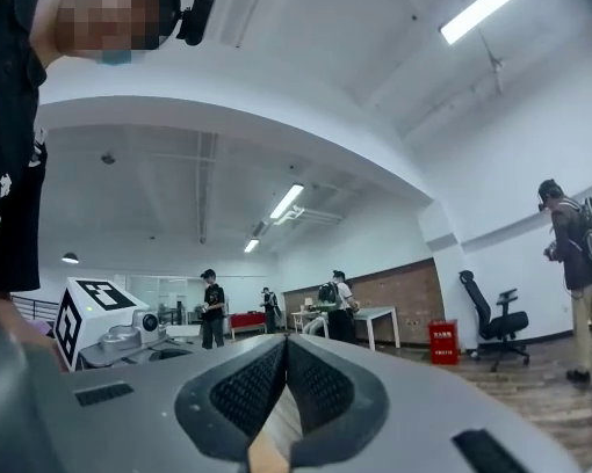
What is the depth value of the surface at (365, 253)?
=> ~3.47 metres.
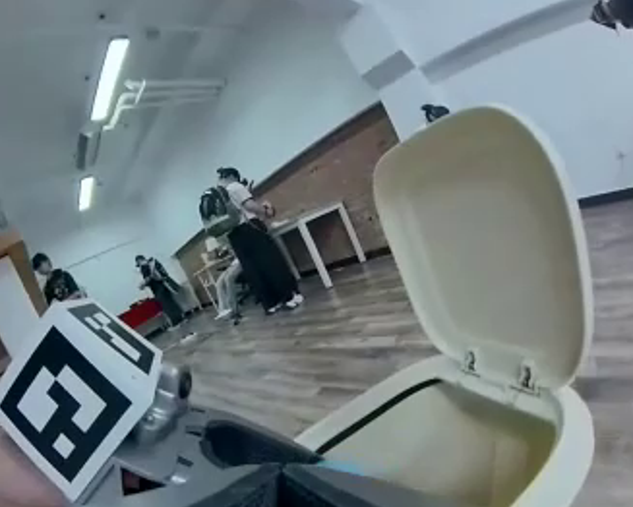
What is the depth value of the surface at (213, 68)?
=> ~3.60 metres.
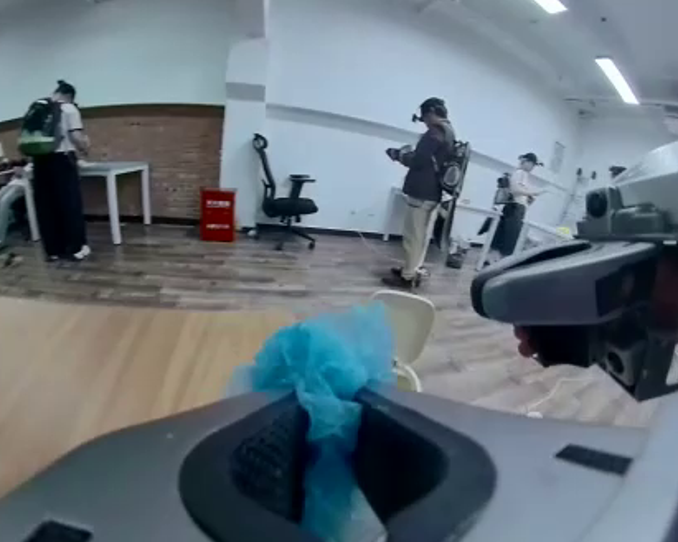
What is the depth value of the surface at (294, 208)?
=> ~2.59 metres.
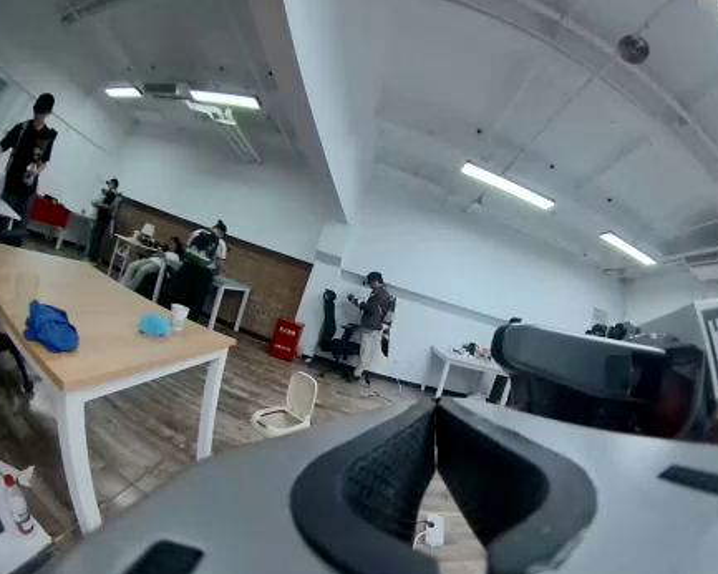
What is the depth value of the surface at (450, 155)?
=> ~3.01 metres.
